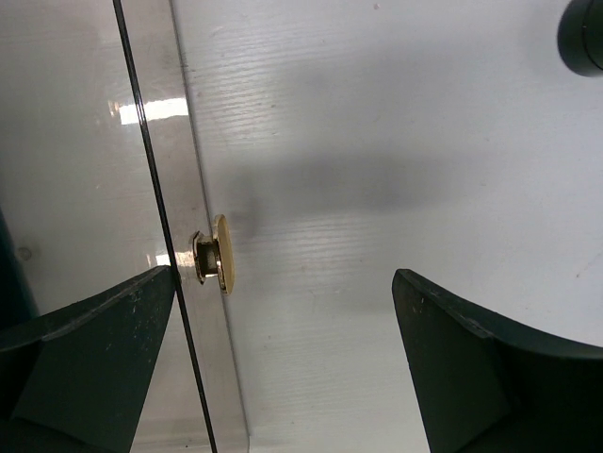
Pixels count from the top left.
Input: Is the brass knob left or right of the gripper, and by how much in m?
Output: It comes to 0.035 metres to the left.
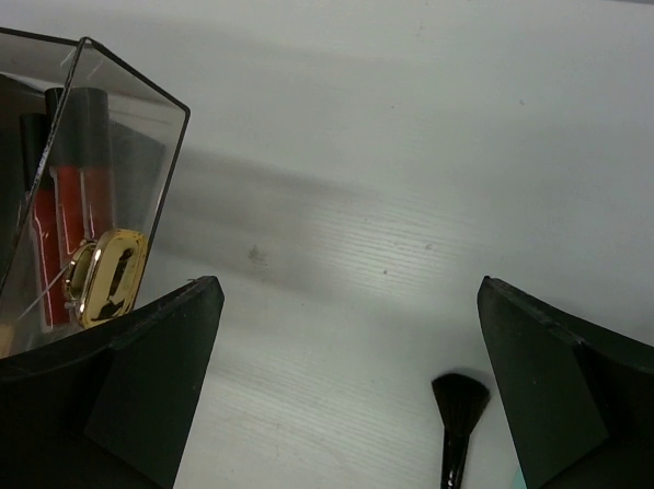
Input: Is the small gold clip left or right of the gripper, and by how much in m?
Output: It comes to 0.091 metres to the left.
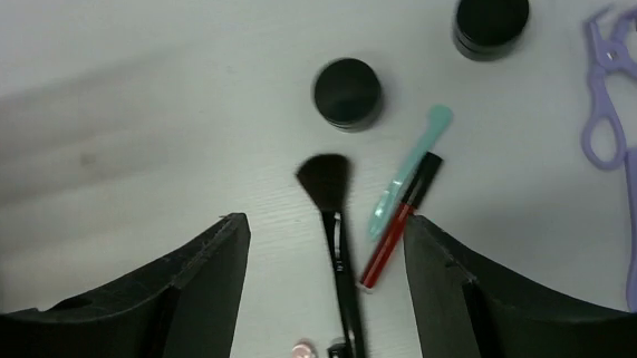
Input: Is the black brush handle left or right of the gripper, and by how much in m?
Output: It comes to 0.006 metres to the right.
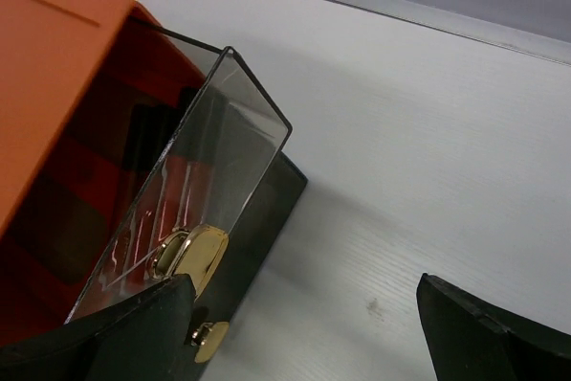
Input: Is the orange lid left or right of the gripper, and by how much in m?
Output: It comes to 0.107 metres to the left.
